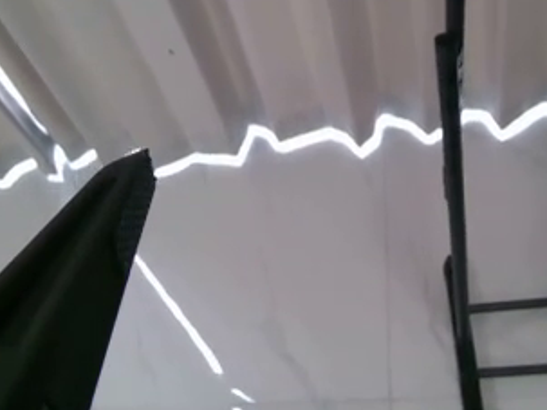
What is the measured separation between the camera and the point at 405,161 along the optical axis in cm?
135.5

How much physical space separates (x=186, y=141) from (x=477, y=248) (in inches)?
28.46

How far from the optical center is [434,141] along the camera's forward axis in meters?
1.347

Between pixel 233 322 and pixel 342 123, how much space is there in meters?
0.502

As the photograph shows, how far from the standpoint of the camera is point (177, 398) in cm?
118.3

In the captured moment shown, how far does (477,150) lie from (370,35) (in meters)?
0.382

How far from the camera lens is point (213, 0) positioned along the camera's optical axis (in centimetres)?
111.8

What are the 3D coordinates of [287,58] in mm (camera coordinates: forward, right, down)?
(1229, 33, -308)

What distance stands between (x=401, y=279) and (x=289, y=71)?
50.2 cm

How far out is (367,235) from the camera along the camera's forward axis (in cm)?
127.7

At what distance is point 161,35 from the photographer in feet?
3.836

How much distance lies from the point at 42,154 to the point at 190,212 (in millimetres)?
433

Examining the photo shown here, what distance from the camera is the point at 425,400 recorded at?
1.054m

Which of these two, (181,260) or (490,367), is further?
(181,260)

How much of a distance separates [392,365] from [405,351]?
0.037m

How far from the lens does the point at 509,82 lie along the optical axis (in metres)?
1.190

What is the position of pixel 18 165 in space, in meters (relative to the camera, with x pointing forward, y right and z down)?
(1.605, -0.666, -0.105)

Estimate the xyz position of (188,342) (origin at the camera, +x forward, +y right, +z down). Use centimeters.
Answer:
(124.2, -17.1, 28.4)

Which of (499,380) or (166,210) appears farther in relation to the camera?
(166,210)

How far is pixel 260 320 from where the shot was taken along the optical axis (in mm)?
1229

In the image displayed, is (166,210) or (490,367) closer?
(490,367)
